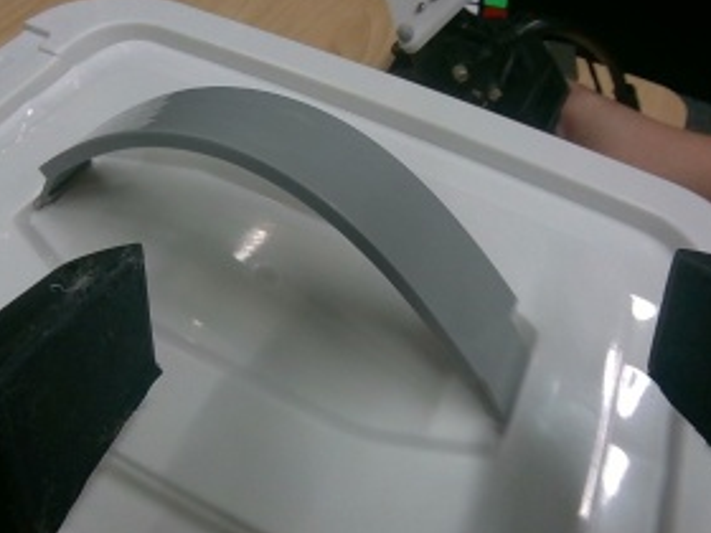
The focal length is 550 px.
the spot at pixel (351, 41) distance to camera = 41.1 centimeters
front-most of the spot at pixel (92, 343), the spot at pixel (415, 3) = The spot at pixel (92, 343)
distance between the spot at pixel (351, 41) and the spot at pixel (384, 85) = 24.6 centimeters
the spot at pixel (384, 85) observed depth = 19.0 centimeters
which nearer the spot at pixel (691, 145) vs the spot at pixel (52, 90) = The spot at pixel (52, 90)
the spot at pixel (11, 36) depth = 38.4 centimeters
